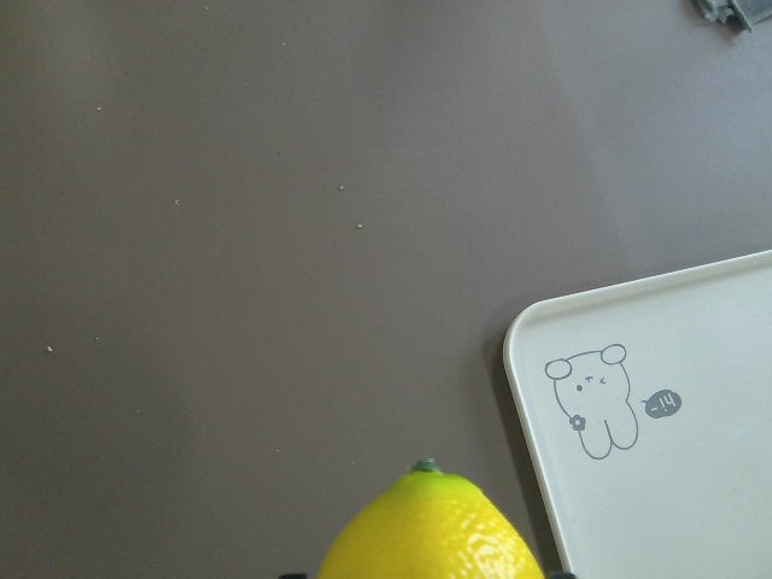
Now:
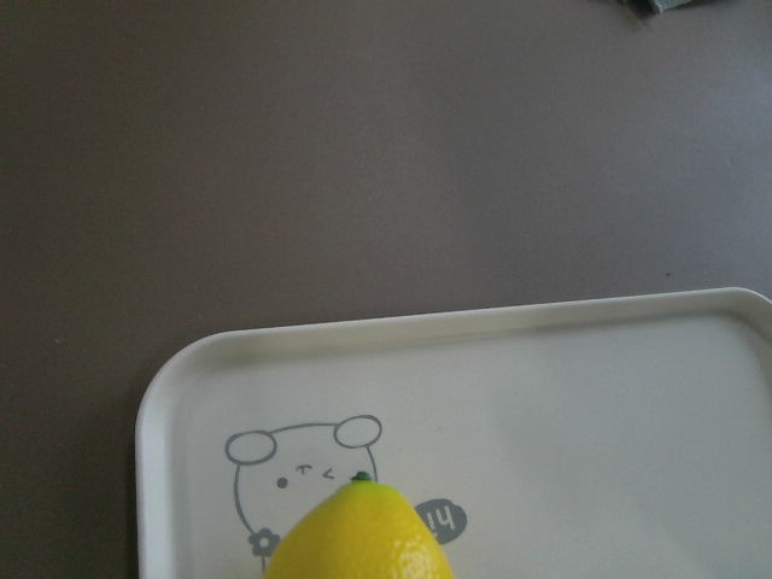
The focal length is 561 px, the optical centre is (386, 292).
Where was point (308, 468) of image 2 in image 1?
[591, 378]
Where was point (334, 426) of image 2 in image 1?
[600, 352]
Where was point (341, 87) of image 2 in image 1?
[555, 119]
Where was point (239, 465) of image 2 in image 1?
[554, 379]
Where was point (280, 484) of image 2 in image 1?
[578, 389]
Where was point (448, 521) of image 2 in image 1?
[671, 402]
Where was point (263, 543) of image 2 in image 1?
[577, 423]
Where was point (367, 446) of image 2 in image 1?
[620, 363]
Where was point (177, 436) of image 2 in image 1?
[520, 365]
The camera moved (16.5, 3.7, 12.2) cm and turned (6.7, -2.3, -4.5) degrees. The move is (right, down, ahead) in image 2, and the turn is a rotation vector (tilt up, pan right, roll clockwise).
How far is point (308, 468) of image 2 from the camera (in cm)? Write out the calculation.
In image 1: (591, 378)
Lens distortion: small
Without the rotation = (591, 378) rotated by (-6.7, 2.3, 4.5) degrees = (613, 466)
Disparity in x = 613 − 308 = 305 px
Pixels from centre = 613 − 386 = 227 px
Depth = (focal length × move right − pixels from centre × move ahead) ÷ disparity = (561 × 16.5 − 227 × 12.2) ÷ 305 = (9256.5 − 2769.4) ÷ 305 = 6487.1 ÷ 305 = 21.3 cm
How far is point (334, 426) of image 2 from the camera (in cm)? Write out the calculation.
In image 1: (600, 352)
Lens distortion: small
Without the rotation = (600, 352) rotated by (-6.7, 2.3, 4.5) degrees = (623, 439)
Disparity in x = 623 − 334 = 289 px
Pixels from centre = 623 − 386 = 237 px
Depth = (focal length × move right − pixels from centre × move ahead) ÷ disparity = (561 × 16.5 − 237 × 12.2) ÷ 289 = (9256.5 − 2891.4) ÷ 289 = 6365.1 ÷ 289 = 22.0 cm
